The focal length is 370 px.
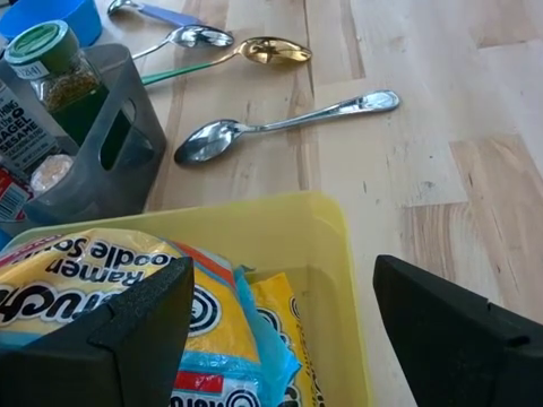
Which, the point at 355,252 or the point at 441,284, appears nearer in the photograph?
the point at 441,284

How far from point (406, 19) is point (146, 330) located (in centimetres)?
36.2

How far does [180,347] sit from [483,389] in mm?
65

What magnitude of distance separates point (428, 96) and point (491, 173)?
80 millimetres

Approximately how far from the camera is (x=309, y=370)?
17.2cm

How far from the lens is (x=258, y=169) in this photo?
276mm

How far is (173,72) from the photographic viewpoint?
13.92 inches

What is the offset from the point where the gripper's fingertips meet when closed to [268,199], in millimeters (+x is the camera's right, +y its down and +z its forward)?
(-6, -22, 67)

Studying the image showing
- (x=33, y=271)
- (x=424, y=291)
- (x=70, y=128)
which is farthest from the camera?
(x=70, y=128)

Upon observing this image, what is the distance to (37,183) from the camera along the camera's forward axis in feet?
0.736

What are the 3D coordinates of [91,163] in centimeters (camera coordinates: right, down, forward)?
(-10.9, -2.4, 21.6)

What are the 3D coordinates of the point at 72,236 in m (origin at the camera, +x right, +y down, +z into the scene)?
(-0.077, 0.013, 0.137)

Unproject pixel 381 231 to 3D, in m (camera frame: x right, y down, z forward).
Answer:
(0.067, 0.017, 0.229)

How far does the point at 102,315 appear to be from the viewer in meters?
0.066

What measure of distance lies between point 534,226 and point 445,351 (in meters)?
0.179

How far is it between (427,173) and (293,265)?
0.356 ft

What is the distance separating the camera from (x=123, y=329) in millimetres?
62

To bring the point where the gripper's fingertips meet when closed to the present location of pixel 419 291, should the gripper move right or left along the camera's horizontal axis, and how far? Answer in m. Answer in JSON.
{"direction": "right", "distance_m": 0.029}

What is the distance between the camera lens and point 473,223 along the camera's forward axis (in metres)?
0.221

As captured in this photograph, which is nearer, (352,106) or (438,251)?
(438,251)

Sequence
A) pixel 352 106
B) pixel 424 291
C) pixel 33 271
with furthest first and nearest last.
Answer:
pixel 352 106 → pixel 33 271 → pixel 424 291

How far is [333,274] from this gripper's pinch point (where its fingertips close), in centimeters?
10.7

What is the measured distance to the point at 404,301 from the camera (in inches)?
3.56

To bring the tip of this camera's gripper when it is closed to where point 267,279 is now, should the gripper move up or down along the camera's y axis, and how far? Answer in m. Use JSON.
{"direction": "down", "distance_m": 0.021}

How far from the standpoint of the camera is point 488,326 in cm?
6.6

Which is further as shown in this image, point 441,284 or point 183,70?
point 183,70
